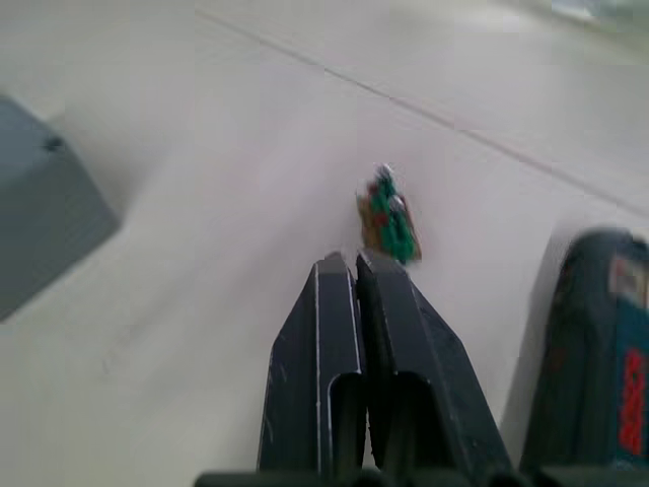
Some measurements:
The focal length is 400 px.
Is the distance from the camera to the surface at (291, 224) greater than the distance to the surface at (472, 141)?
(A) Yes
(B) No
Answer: (B)
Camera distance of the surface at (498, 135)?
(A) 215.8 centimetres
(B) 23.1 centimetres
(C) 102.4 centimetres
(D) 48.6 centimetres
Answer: (B)
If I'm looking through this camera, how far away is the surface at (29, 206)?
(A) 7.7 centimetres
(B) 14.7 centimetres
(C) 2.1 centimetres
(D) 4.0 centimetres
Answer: (B)
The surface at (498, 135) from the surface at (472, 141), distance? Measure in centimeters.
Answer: 1.7 centimetres
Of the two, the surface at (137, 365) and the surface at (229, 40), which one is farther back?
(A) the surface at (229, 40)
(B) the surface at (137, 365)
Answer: (A)
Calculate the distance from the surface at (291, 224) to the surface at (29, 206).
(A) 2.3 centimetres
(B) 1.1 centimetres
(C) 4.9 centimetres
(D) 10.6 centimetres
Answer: (D)
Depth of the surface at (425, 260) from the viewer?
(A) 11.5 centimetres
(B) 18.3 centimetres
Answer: (B)
